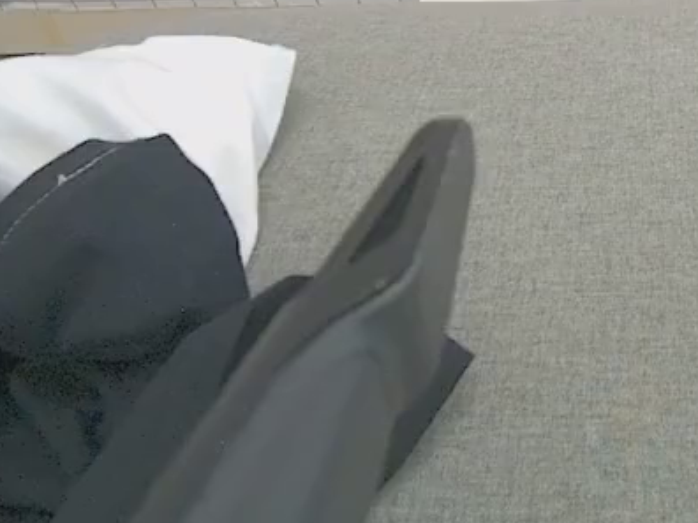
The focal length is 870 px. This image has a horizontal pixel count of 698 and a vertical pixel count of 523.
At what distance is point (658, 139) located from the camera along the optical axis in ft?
1.042

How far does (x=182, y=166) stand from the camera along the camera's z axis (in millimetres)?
263

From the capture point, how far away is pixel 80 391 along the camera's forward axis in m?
0.254

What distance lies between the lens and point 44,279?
0.813ft

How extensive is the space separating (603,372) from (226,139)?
0.531 ft

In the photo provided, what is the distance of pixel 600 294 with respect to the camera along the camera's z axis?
0.274 meters

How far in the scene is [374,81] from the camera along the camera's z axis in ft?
1.291

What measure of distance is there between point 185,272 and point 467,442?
0.088 m

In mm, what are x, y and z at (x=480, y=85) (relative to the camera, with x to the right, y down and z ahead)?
(53, -75, 372)

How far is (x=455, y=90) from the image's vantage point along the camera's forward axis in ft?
1.226

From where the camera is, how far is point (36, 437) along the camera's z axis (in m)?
0.251

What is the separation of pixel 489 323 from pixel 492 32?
18.0 centimetres

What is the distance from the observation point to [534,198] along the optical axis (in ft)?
1.024

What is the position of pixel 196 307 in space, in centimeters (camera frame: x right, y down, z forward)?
(-3.8, 1.0, 25.1)

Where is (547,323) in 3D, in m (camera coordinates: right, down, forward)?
(0.060, 0.020, 0.272)
